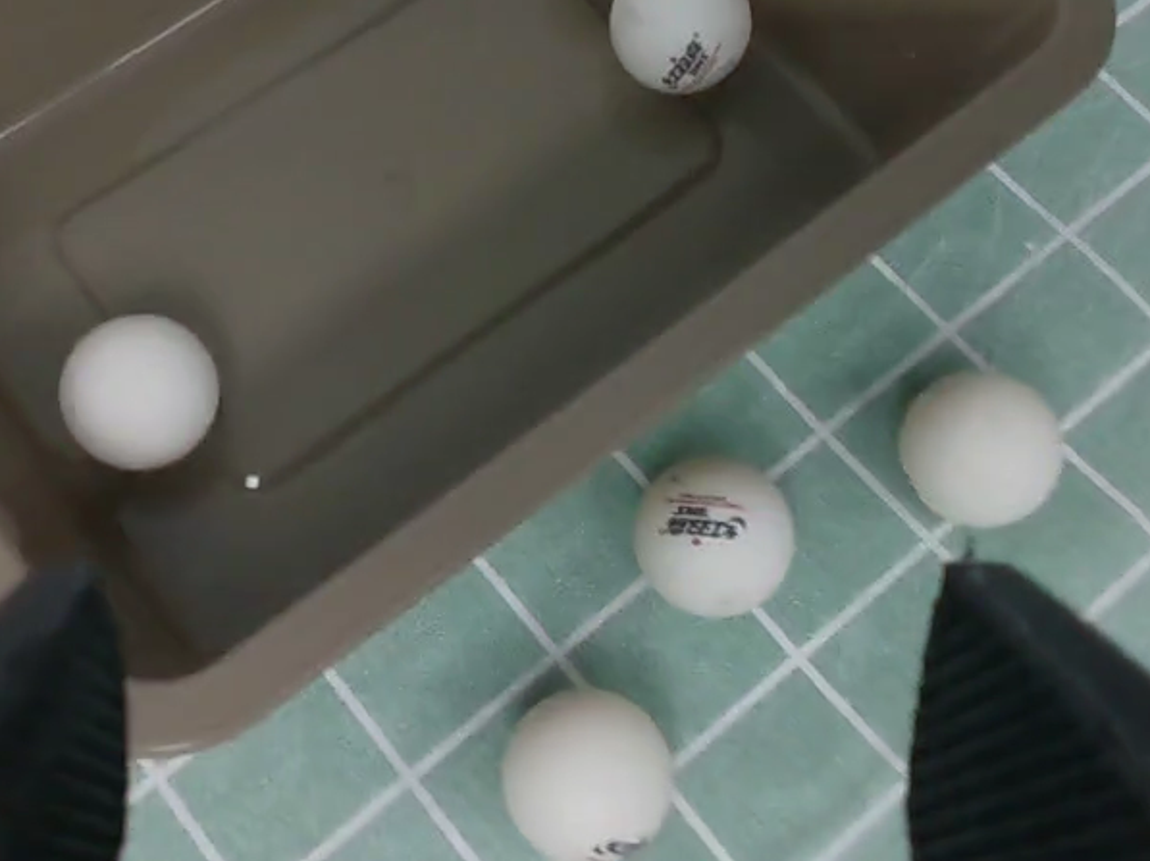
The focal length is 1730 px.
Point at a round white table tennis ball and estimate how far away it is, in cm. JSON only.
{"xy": [592, 759], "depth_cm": 39.7}
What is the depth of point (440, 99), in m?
0.51
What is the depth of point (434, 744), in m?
0.43
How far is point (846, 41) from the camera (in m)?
0.50
